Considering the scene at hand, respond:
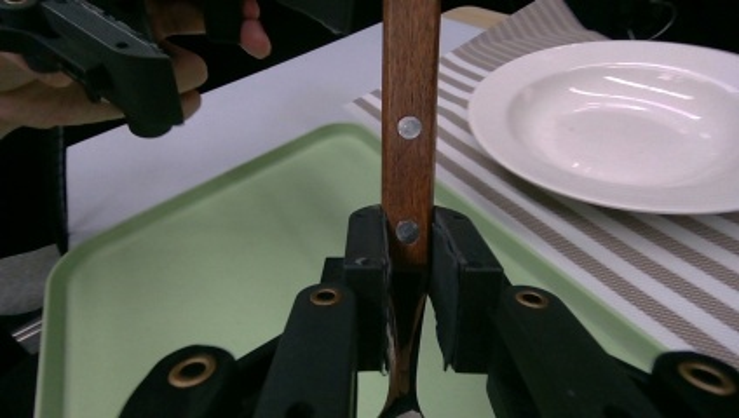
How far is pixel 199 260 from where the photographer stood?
273 mm

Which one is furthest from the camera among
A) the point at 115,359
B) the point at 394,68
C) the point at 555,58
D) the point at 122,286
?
the point at 555,58

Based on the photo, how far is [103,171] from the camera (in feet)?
1.280

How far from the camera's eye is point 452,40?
459 millimetres

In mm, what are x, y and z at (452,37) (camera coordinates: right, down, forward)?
(105, -214, 467)

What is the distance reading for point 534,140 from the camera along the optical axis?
28.8 centimetres

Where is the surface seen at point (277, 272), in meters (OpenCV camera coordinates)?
(-0.060, 0.042, 0.252)

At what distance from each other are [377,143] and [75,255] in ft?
0.821

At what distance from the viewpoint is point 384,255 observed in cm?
7.4

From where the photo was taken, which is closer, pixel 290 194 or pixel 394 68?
pixel 394 68

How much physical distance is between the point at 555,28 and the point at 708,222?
1.010 feet

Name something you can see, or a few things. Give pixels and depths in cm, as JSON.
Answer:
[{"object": "handle", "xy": [408, 129], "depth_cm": 8.3}]

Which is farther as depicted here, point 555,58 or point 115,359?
point 555,58

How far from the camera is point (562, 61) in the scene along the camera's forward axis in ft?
1.066

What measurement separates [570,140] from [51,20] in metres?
0.303

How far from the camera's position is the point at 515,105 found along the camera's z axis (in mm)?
303

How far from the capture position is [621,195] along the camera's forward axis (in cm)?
20.9

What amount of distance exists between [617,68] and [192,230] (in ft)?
1.211
